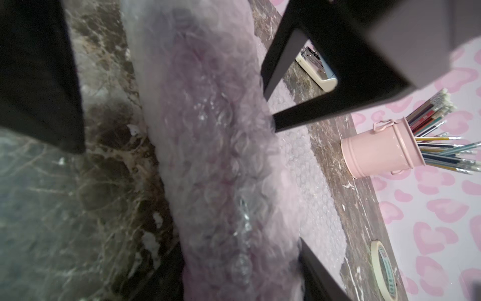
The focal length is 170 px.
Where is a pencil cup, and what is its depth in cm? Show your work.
Pixel: (383, 149)
Opposite edges: (373, 127), (388, 171)
Apparent size = √((388 - 373)² + (171 - 127)²) = 46 px
Physical size ≈ 8.8 cm
Depth = focal length · physical size / apparent size = 170 · 8.8 / 46 = 32.5 cm
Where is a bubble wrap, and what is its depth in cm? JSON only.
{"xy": [214, 50], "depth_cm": 7.0}
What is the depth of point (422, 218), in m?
0.43
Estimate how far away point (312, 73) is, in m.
0.37
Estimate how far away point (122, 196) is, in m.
0.09
